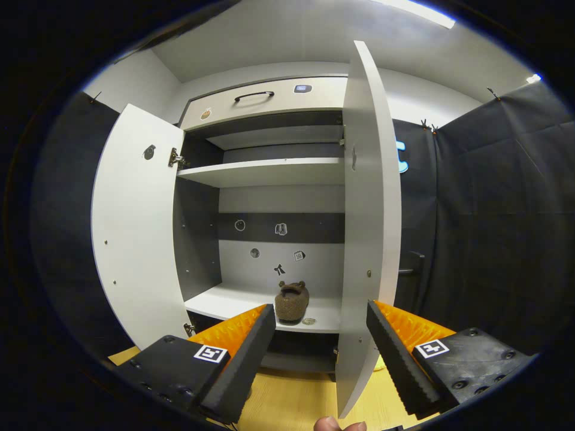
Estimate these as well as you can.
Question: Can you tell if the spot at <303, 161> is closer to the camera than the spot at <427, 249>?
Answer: yes

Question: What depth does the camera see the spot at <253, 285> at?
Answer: It's about 28.2 inches away.

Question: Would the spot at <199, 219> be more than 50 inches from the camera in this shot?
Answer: no

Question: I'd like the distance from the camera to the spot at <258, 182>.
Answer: Approximately 25.7 inches.

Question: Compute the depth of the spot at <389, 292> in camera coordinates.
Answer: Roughly 5.0 inches from the viewpoint.

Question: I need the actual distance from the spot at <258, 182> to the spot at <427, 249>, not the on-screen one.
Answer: Looks like 39.5 inches.

